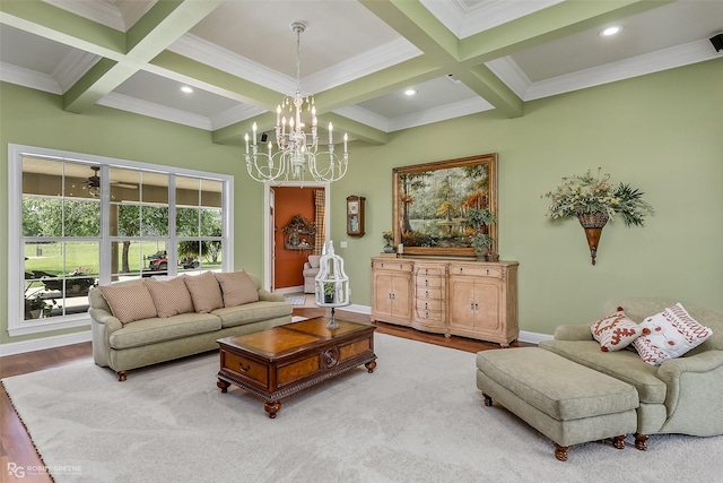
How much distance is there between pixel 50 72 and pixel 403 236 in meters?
4.93

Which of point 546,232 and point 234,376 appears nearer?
point 234,376

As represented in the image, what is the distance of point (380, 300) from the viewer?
225 inches

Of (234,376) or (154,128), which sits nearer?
(234,376)

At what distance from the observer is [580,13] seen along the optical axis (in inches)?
107

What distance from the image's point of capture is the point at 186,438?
7.98 ft

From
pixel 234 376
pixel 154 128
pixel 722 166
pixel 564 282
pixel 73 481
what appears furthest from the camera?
pixel 154 128

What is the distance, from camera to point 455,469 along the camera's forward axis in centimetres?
212

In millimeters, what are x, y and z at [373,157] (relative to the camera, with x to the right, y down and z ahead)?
(205, -1445, 6395)

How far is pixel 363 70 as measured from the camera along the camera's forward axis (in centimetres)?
398

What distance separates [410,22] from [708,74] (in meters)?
3.20

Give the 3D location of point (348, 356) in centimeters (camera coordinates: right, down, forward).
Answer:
(-12, 106, 340)

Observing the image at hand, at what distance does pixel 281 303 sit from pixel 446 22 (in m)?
3.61

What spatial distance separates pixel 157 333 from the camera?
11.7ft

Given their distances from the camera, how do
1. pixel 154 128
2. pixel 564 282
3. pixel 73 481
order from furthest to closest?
pixel 154 128
pixel 564 282
pixel 73 481

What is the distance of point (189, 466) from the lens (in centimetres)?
214

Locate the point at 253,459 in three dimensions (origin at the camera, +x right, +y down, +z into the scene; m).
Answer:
(-0.64, 1.30, 2.21)

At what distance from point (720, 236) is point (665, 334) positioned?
5.94ft

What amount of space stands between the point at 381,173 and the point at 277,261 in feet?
13.2

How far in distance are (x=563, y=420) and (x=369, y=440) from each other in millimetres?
1181

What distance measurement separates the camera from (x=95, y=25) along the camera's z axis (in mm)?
3049

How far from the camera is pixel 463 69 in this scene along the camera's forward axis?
3.49 meters

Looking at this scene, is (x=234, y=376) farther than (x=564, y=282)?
No
